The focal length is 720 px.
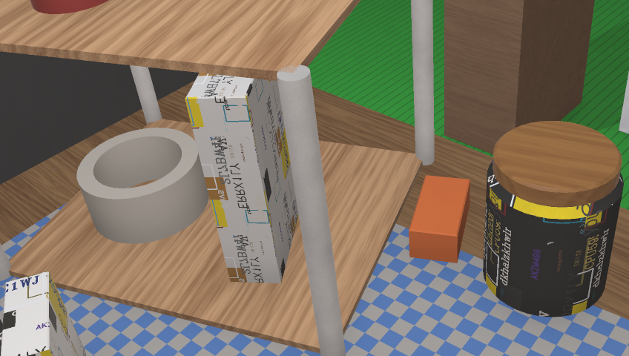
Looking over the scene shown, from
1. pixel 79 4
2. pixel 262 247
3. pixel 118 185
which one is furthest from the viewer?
pixel 118 185

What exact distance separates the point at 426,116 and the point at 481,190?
80 millimetres

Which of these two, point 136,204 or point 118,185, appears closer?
point 136,204

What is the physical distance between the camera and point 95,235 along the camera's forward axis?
24.42 inches

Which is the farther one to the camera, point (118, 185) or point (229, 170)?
point (118, 185)

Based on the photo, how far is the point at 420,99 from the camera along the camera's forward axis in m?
0.62

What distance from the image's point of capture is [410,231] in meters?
0.55

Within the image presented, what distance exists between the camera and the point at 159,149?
656mm

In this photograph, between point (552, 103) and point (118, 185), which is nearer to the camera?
point (118, 185)

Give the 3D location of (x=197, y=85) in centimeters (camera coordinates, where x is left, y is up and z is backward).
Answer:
(7.6, 6.0, -46.9)

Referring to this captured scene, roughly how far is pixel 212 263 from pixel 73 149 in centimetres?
26.0

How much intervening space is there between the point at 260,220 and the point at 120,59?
161mm

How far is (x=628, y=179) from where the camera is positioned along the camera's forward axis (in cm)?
199.0

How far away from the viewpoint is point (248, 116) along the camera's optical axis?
0.46m

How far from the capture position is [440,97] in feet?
8.01

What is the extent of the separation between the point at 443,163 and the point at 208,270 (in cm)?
23.7

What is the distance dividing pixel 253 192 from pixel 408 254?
0.14 meters

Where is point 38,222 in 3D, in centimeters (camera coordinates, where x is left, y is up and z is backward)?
(24.9, -4.0, -65.4)

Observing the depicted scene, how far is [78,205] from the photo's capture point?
65.8 centimetres

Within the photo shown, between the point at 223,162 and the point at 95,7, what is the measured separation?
12.9cm

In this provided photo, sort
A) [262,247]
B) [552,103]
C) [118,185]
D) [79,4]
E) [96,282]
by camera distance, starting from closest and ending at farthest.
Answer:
[79,4]
[262,247]
[96,282]
[118,185]
[552,103]

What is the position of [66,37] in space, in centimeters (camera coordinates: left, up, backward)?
(14.8, 8.4, -43.0)

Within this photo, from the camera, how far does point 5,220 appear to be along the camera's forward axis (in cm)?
66.2
